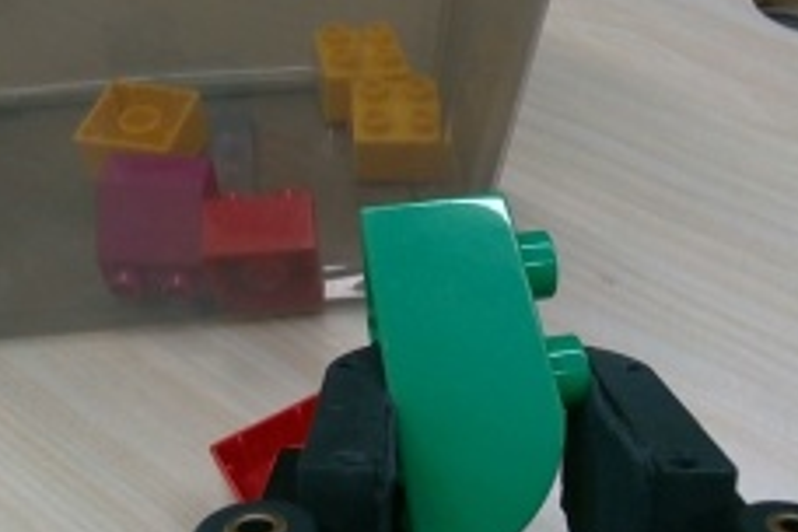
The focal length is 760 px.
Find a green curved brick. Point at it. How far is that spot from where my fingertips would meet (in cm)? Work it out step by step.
Where the fingertips would meet: pixel (478, 400), depth ≈ 11.2 cm
Green curved brick: pixel (474, 365), depth ≈ 8.9 cm
Forward = object depth − fingertip depth = 8.9 − 11.2 = -2.3 cm
Right of the fingertips ≈ -0.2 cm
Down from the fingertips ≈ -0.5 cm
Total distance = √(forward² + right² + down²) = √((-2.3)² + (-0.2)² + (-0.5)²) = 2.4 cm
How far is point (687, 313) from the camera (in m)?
0.248
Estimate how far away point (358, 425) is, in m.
0.080
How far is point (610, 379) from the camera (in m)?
0.092
